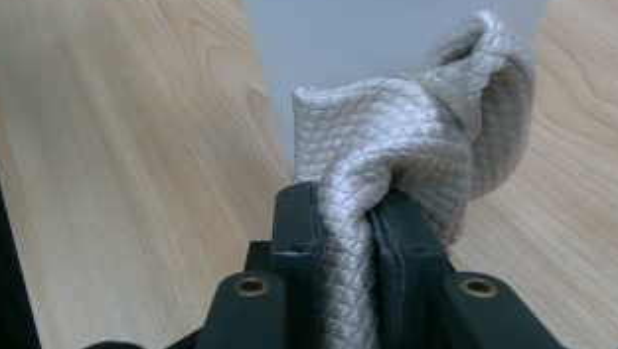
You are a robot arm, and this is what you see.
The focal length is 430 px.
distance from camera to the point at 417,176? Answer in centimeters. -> 9.5 cm.
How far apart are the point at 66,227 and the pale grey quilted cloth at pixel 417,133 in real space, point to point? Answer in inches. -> 6.7 in.
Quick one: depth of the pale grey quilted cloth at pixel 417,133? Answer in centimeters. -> 8.8 cm.
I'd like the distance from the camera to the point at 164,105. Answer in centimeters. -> 22.2 cm.
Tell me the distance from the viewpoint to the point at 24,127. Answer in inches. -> 9.0 in.
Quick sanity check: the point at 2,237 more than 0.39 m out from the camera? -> No.
